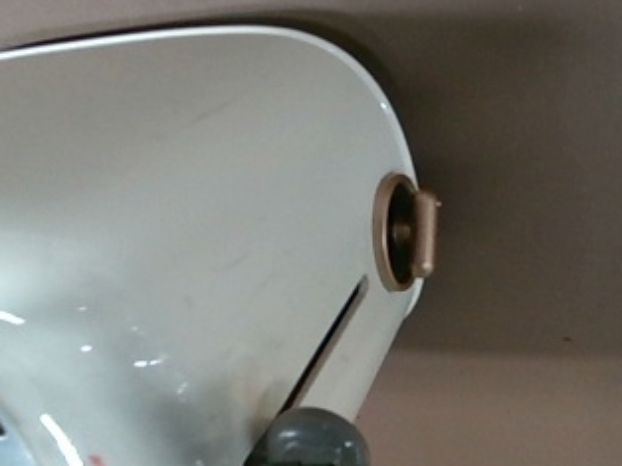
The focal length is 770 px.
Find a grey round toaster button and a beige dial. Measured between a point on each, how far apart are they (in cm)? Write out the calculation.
Grey round toaster button: pixel (313, 441), depth ≈ 16.5 cm
Beige dial: pixel (409, 233), depth ≈ 25.7 cm
Offset in the image plane ≈ 5.2 cm
Depth offset = 25.7 − 16.5 = 9.2 cm
Total distance = √(offset in the image plane² + depth offset²) = √(5.2² + 9.2²) = 10.6 cm
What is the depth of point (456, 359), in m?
0.334
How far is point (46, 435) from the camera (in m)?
0.166
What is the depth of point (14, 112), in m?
0.232
